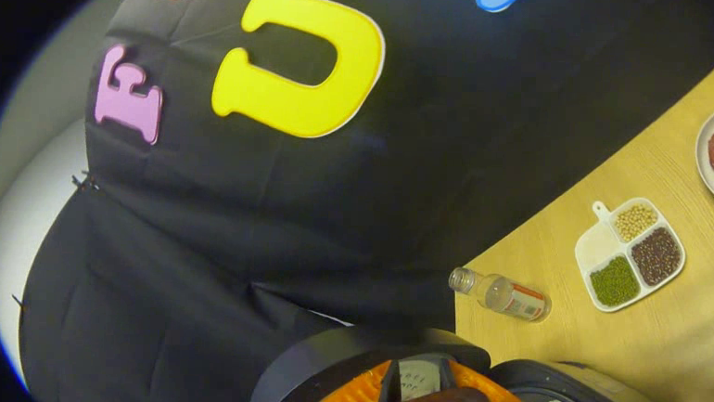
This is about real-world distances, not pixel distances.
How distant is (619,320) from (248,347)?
2.997 feet

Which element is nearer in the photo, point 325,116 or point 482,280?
point 482,280

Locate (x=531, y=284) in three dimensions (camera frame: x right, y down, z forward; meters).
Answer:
(0.320, 0.171, 0.458)

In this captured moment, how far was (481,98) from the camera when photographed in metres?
0.429

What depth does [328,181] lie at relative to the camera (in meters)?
0.607

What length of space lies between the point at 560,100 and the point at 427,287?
624 mm

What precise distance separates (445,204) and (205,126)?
55.9 cm

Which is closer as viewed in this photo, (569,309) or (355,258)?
(569,309)

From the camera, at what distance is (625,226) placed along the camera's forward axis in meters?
0.305

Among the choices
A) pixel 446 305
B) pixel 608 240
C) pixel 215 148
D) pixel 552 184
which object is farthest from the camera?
pixel 446 305

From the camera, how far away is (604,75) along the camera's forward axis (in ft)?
1.056

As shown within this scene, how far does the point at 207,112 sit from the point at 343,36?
1.101ft

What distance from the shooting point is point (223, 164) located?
64.0 centimetres

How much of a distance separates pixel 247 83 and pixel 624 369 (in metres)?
0.785

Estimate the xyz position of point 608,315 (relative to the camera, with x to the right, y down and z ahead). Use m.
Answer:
(0.343, 0.171, 0.271)

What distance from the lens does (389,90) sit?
18.15 inches

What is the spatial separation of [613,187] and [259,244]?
82.3 cm

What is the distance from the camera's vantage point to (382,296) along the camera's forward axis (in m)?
0.802

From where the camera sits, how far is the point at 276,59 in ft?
1.509

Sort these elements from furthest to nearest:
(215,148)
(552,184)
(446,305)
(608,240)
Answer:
(446,305) → (215,148) → (552,184) → (608,240)

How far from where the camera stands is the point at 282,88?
1.605 ft

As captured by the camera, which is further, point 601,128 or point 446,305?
point 446,305

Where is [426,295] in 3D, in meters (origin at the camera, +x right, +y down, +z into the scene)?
(0.189, 0.300, 0.776)
